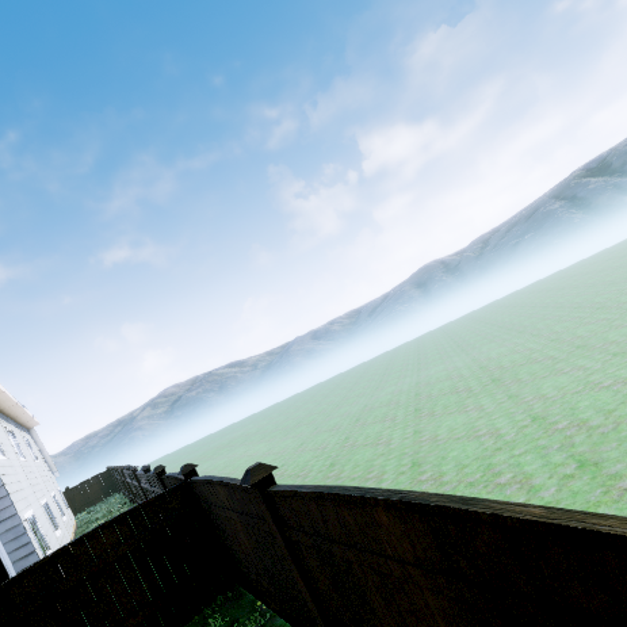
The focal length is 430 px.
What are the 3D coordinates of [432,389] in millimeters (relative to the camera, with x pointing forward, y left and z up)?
(15774, -4412, -2875)

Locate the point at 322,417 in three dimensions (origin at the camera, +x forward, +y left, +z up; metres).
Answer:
(22.53, -0.51, -5.62)

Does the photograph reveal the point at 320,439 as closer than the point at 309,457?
No

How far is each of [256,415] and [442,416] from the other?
39370 mm

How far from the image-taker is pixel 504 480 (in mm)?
6354

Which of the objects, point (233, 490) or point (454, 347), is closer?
point (233, 490)

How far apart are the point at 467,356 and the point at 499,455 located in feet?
42.9

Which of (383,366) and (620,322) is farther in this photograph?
(383,366)

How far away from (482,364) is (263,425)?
827 inches

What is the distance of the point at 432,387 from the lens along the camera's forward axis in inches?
631

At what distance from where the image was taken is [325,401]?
29.7m

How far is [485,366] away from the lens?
15.6 meters

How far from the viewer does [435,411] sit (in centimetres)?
1262

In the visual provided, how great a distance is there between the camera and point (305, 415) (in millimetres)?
27471

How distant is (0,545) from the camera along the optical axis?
980cm

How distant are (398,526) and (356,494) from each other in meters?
0.34

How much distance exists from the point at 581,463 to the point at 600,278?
23471 mm

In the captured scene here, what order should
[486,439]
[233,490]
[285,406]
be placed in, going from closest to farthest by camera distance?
[233,490], [486,439], [285,406]

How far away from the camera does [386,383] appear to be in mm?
24002

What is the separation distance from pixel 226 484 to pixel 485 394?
9.09 m

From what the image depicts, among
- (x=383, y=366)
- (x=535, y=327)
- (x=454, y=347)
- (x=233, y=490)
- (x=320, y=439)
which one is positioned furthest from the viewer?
(x=383, y=366)

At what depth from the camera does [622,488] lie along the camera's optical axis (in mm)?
4856

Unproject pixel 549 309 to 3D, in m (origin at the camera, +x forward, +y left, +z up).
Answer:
(22.74, -12.41, 0.10)
